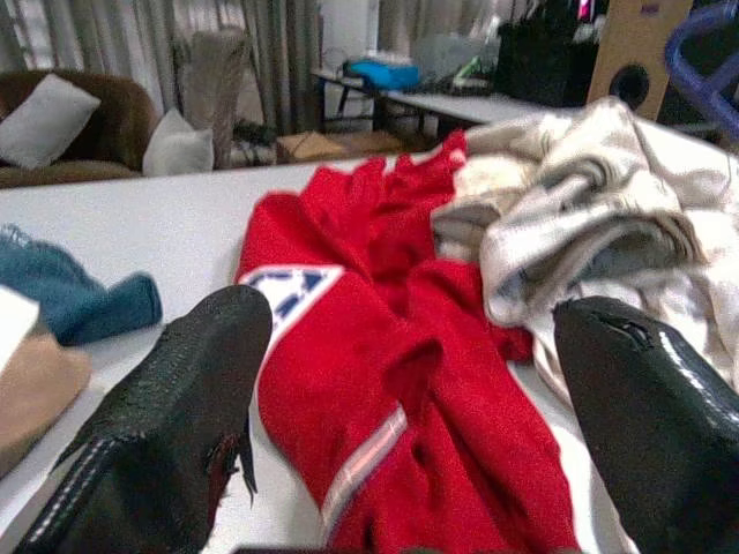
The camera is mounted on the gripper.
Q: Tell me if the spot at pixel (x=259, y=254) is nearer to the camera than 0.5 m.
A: yes
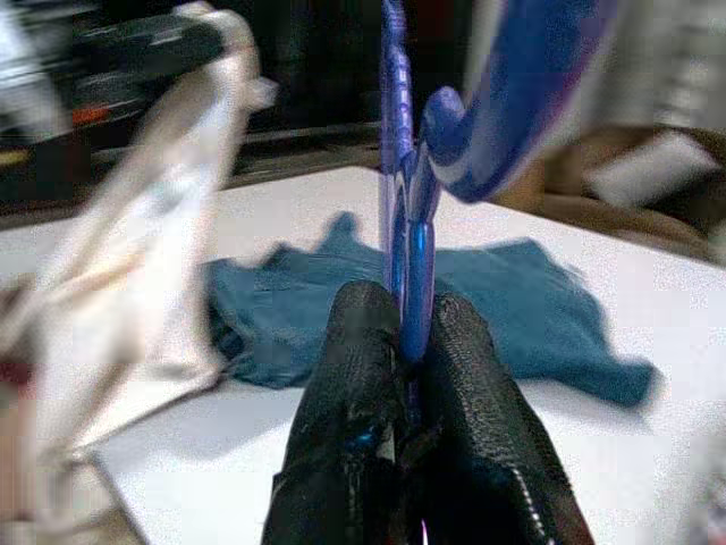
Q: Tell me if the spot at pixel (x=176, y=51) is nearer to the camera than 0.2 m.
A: no
